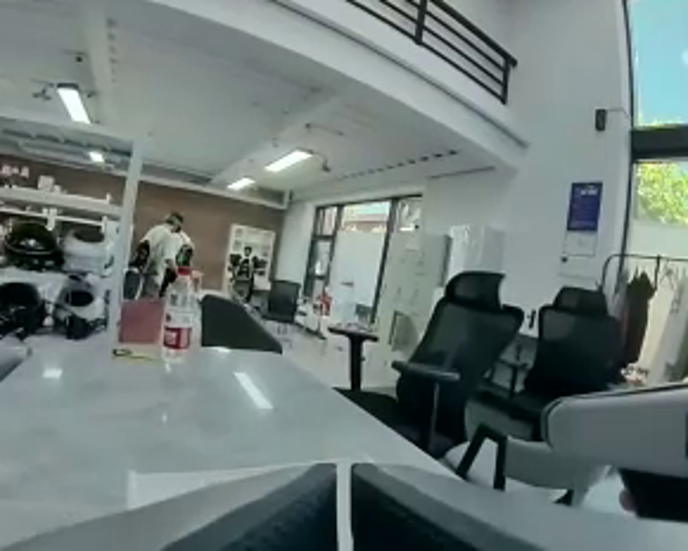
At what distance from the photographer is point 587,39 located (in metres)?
2.743

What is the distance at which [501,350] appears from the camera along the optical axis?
1.273 metres

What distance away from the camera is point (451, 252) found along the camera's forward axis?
11.930 ft

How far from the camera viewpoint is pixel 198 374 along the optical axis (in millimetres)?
744

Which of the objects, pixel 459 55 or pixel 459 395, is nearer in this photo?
pixel 459 395

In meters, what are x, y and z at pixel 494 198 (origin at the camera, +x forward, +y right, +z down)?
(3.619, 1.601, -0.830)

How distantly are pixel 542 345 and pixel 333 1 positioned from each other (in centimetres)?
268.3

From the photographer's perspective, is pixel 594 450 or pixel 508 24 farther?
pixel 508 24

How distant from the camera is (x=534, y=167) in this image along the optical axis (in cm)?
324.0

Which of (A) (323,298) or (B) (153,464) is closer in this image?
(B) (153,464)

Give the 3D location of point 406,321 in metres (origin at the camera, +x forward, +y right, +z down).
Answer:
(3.844, 0.688, 0.504)

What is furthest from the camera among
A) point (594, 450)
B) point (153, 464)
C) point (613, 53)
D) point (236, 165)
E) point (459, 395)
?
point (236, 165)

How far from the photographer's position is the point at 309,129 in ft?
12.932

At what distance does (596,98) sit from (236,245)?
481.9 cm

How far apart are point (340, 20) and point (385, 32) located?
1.266ft

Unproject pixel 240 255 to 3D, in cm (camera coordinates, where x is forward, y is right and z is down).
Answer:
(529.4, -156.6, -31.4)

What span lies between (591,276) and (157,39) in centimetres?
406.4

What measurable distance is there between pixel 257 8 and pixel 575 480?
2.819 meters

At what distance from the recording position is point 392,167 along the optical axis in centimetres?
486.2

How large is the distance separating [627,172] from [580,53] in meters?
1.299

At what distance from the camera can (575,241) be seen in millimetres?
2840

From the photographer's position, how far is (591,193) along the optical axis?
2.739m

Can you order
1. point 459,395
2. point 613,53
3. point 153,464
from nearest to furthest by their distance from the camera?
point 153,464 → point 459,395 → point 613,53
